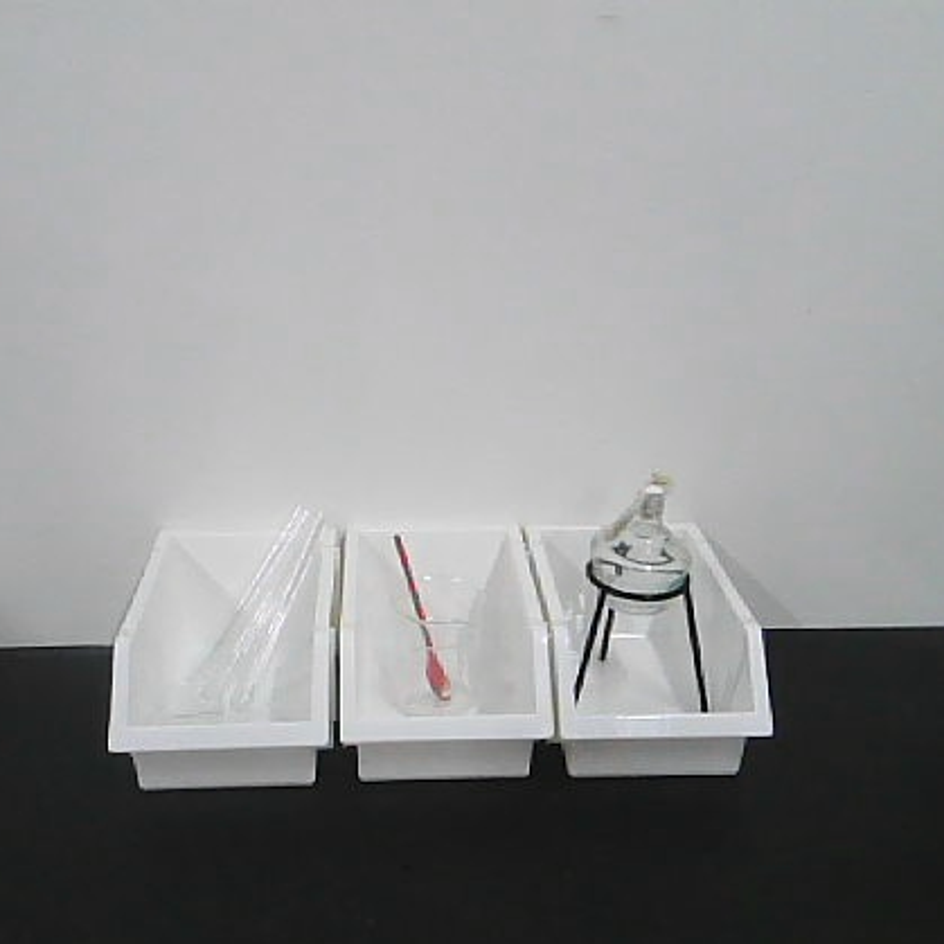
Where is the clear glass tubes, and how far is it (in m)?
(269, 611), 0.970 m
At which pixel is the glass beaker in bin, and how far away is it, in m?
(433, 654), 0.927 m
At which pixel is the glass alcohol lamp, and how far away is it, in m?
(640, 539), 0.851 m
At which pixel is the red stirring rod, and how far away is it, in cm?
(435, 668), 92.8 cm
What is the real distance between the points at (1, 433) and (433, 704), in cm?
42.9
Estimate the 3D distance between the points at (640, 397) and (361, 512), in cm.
26.0
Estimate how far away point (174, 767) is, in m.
0.813
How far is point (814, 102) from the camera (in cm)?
85.6
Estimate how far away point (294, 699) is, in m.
0.928
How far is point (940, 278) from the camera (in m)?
0.918
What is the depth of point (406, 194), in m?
0.864
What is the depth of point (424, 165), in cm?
85.7
